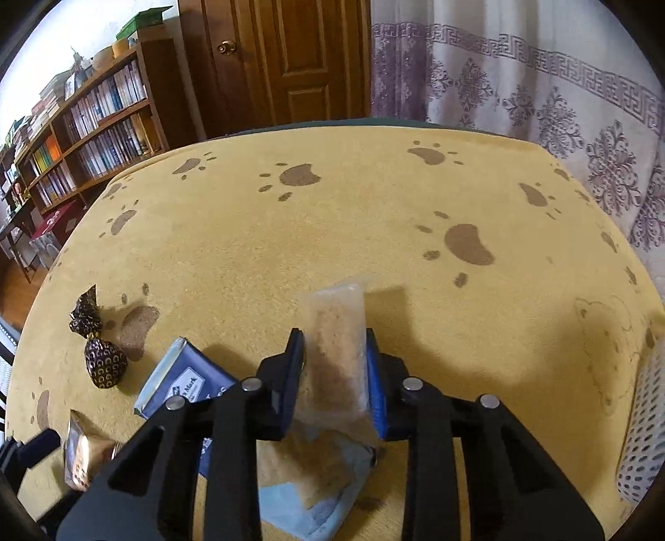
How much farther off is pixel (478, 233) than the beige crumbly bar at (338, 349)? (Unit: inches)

2.2

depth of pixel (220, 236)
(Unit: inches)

7.4

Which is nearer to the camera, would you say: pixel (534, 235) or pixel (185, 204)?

pixel (534, 235)

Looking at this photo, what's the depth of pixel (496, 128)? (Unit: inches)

14.2

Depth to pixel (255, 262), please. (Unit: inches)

6.7

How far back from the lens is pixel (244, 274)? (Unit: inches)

6.4

